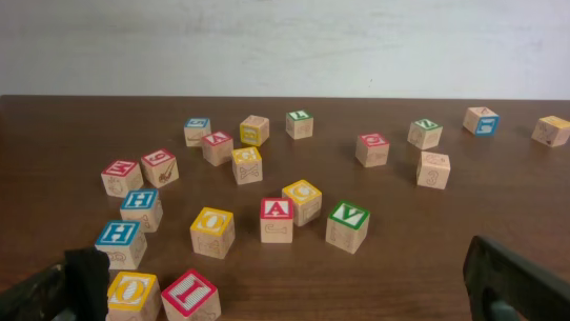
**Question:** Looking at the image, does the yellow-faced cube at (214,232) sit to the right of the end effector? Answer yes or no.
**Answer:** No

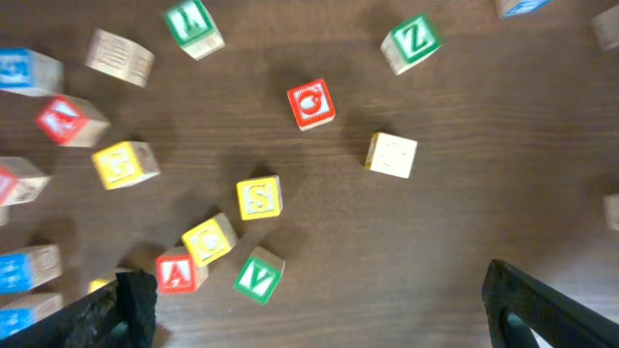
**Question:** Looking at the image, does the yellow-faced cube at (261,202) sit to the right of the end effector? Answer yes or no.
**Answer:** No

